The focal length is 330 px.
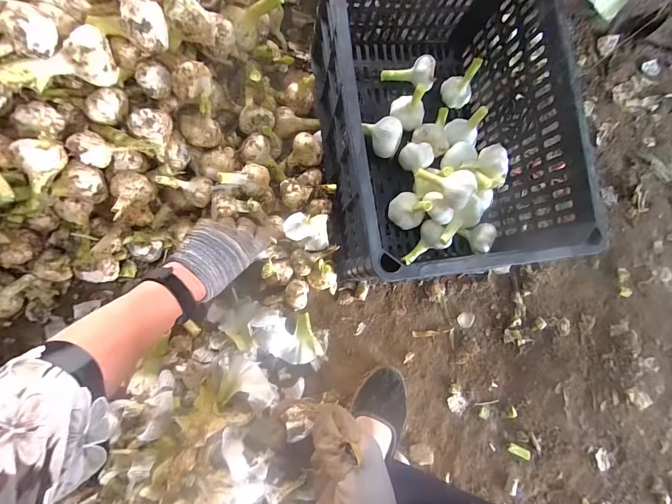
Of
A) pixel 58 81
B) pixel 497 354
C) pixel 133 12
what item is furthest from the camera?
pixel 497 354

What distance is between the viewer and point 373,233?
0.36 m

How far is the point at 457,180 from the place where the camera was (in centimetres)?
47.3

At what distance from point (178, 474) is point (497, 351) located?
538 millimetres

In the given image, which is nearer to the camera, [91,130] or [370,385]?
[91,130]

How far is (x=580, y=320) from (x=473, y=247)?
0.908ft

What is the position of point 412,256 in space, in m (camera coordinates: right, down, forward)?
(0.130, 0.008, 0.559)

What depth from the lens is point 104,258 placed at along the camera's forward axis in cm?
47.6

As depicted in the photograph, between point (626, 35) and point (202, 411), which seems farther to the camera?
point (626, 35)

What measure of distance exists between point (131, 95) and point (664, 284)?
1.00 m

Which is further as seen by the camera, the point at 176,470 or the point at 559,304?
the point at 559,304

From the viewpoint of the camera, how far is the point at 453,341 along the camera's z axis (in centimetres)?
59.5

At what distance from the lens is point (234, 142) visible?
0.55 metres

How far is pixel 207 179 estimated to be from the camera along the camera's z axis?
1.582 ft

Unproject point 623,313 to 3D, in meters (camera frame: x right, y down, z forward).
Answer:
(0.556, 0.120, 0.641)

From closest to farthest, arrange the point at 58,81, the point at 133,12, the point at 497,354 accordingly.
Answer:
the point at 133,12
the point at 58,81
the point at 497,354

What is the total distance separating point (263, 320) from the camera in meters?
0.50

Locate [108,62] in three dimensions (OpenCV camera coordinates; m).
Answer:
(-0.269, -0.225, 0.392)

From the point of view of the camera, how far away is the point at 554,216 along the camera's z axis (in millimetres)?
458

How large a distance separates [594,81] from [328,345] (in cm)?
75.6

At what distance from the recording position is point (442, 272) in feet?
1.19

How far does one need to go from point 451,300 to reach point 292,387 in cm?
31.7

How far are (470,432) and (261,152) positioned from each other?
59.1cm
